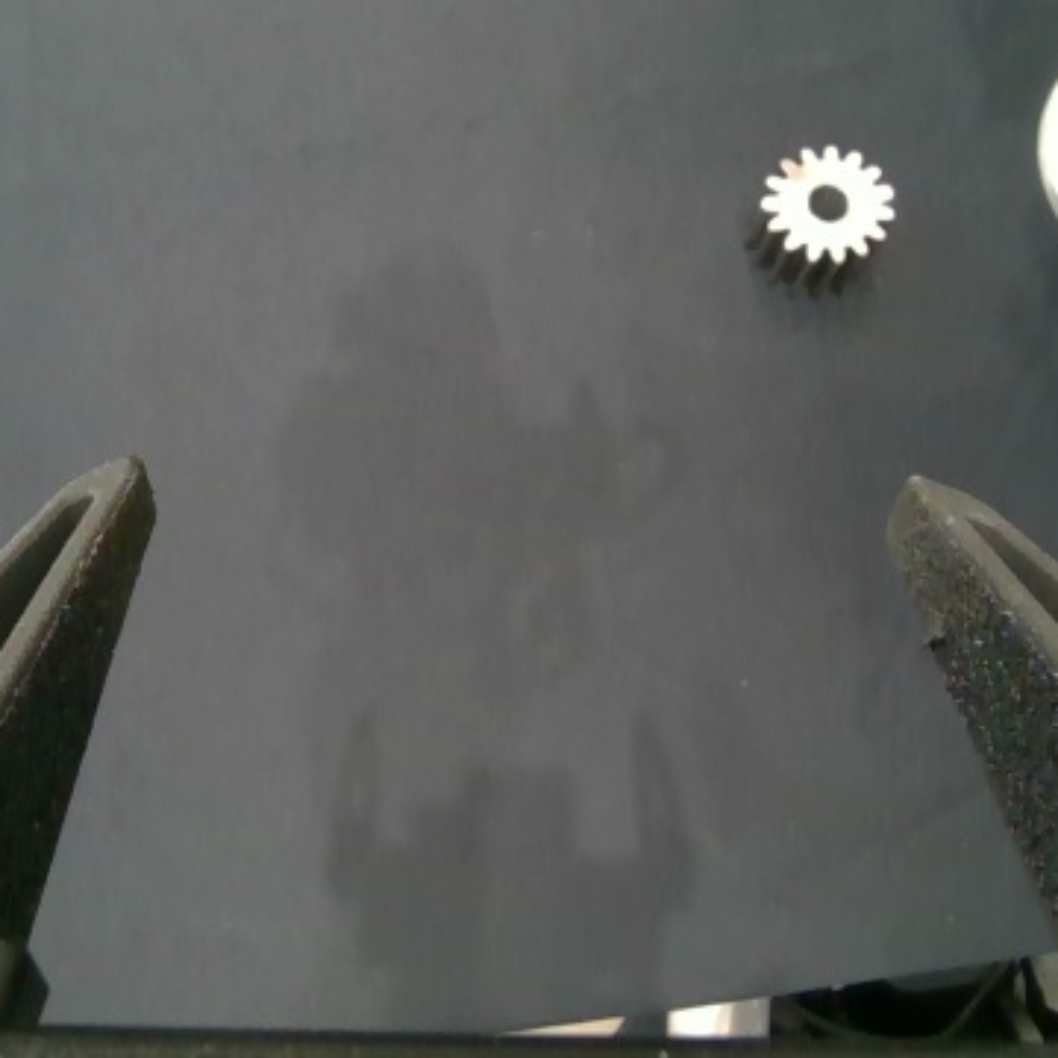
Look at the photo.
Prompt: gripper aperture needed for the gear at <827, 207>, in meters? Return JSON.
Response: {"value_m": 0.05}

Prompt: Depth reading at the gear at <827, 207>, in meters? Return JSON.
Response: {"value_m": 0.38}

